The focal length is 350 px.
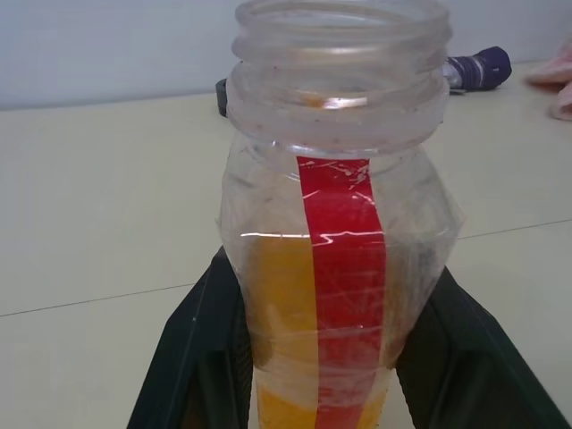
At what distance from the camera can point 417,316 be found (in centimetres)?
6.5

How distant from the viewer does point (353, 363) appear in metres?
0.07

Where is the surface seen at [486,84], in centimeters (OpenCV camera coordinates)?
(28.6, -18.8, 50.3)

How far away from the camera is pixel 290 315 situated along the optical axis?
0.06 meters

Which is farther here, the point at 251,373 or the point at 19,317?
the point at 19,317

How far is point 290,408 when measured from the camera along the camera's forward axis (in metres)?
0.08

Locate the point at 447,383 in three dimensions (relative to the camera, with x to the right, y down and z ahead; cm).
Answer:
(2.8, 3.0, 6.1)

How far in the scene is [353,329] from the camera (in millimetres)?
62

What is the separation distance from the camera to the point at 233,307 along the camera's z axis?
6.2 cm

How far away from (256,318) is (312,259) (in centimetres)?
1.7

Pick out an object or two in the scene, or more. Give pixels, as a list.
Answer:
- bottle (339, 223)

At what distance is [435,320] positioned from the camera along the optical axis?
6.1cm

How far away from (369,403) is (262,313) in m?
0.03

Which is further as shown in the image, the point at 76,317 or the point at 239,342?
the point at 76,317

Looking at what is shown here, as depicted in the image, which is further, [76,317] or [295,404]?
[76,317]

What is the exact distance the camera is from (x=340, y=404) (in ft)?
0.24

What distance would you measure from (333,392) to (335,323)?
0.064 feet
